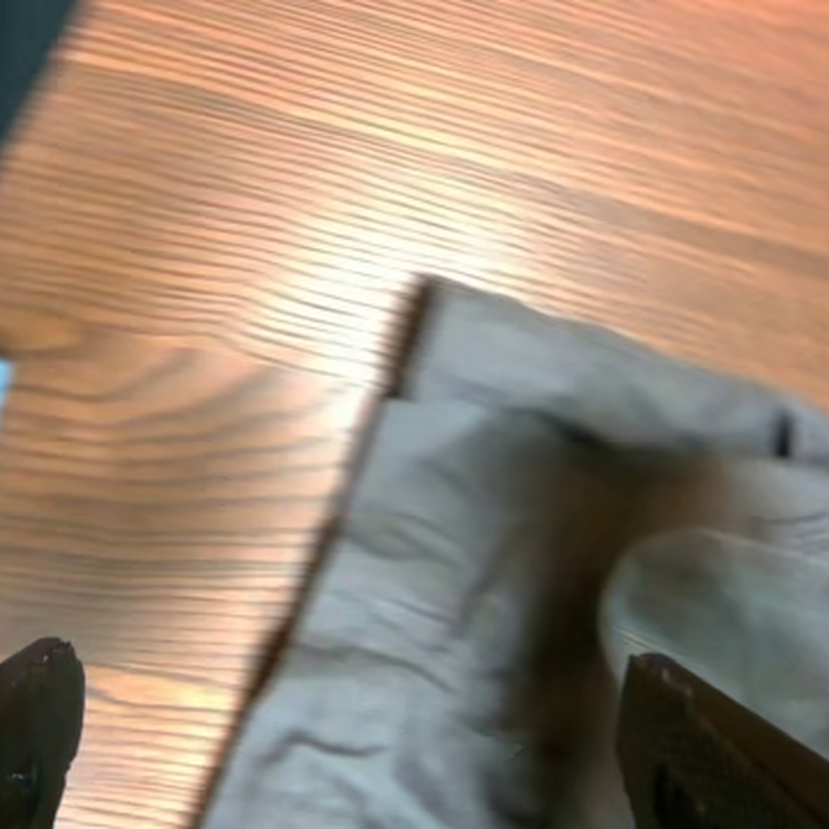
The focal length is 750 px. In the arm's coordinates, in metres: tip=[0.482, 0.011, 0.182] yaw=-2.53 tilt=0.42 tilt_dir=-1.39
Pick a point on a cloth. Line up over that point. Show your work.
Cloth: pixel (611, 507)
Spot straight below the gripper: (259, 468)
Error right in the image ≈ 0.142 m
Error up in the image ≈ -0.017 m
Image right, in the arm's axes = (cos(yaw), sin(yaw)) = (cos(-2.53), sin(-2.53)) = (-0.819, -0.574)
Image up, in the arm's axes = (-sin(yaw), cos(yaw)) = (0.574, -0.819)
Move = error right · image right + error up · image up = 0.142 · (-0.819, -0.574) + (-0.017) · (0.574, -0.819) = (-0.126, -0.068) m
Target = tip + move = (0.482, 0.011) + (-0.126, -0.068) = (0.356, -0.057) m
Distance to move = √((-0.126)² + (-0.068)²) = 0.143 m
Lined up to begin with (within 0.02 m)? 0.143 ≥ 0.02, so no
